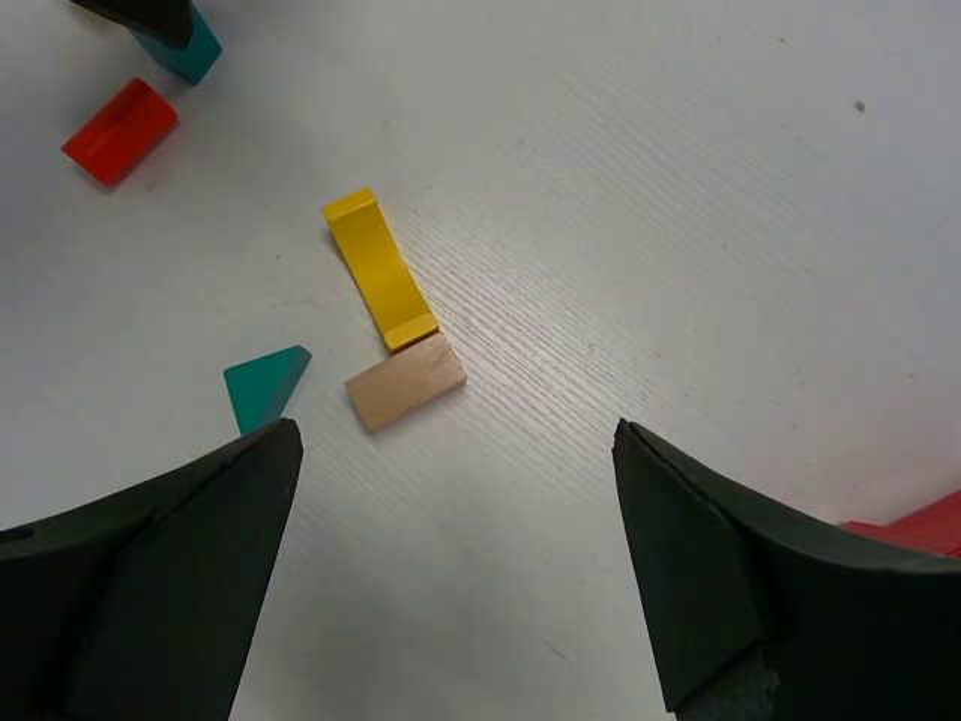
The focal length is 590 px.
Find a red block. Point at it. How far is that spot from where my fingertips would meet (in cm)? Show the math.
Where the fingertips would meet: pixel (456, 435), depth ≈ 14.9 cm
Red block: pixel (135, 120), depth ≈ 28.0 cm
Ahead = object depth − fingertip depth = 28.0 − 14.9 = 13.1 cm
Right of the fingertips ≈ -16.0 cm
Down from the fingertips ≈ -13.6 cm
Distance = √(ahead² + right² + down²) = √(13.1² + (-16.0)² + (-13.6)²) = 24.8 cm
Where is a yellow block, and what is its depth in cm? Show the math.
Position in the image: (401, 314)
Edge pixels: (344, 198), (416, 342)
Apparent size = √((416 − 344)² + (342 − 198)²) = 161 px
Real size ≈ 7.6 cm
Depth = focal length × real size / apparent size = 590 × 7.6 / 161 = 27.9 cm
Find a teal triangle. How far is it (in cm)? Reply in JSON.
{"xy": [262, 383], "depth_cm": 25.7}
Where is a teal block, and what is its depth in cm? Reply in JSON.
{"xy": [191, 60], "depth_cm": 29.1}
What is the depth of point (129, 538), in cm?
7.9
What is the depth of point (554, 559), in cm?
27.6
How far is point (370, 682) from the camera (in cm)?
26.4
